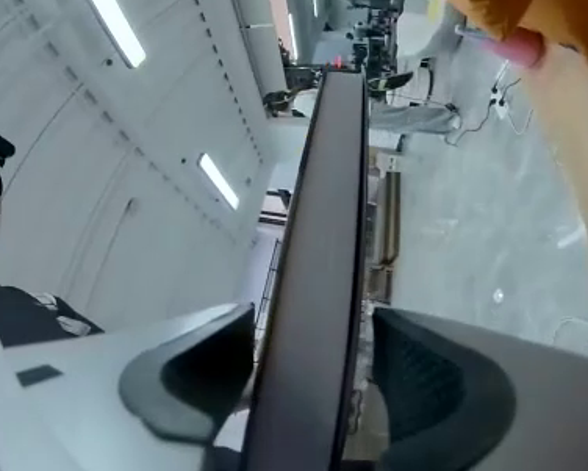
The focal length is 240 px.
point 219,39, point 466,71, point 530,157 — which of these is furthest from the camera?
point 219,39

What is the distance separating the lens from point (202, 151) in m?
3.037

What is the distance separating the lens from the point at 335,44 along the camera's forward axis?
287.3cm

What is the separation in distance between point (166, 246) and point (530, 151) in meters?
3.347

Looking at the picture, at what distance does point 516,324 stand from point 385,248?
2896 millimetres

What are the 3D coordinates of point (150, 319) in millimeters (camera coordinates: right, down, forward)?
(-1671, 1019, 2562)

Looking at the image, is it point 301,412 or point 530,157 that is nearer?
point 301,412

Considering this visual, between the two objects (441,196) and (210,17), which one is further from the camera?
(210,17)

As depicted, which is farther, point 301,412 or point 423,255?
point 423,255

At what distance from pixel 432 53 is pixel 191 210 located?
337.0 cm

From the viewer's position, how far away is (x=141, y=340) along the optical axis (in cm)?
7.5

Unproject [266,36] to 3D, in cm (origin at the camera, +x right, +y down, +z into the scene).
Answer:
(-45.7, -278.4, 264.2)

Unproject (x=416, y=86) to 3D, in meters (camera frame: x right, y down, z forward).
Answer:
(1.515, -1.822, 2.318)

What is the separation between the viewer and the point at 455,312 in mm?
1418

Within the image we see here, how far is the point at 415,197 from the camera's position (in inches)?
110.22

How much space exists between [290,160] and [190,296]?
320.6 centimetres

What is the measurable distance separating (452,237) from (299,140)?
3383 millimetres

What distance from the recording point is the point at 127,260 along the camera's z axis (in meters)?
2.183

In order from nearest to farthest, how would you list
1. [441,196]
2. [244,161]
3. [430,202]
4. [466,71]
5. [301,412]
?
[301,412] < [466,71] < [441,196] < [430,202] < [244,161]

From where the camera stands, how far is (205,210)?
338.6 cm

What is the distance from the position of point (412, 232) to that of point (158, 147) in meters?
3.153

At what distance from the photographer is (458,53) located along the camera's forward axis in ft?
4.593

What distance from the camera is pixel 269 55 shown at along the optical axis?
9.565 ft
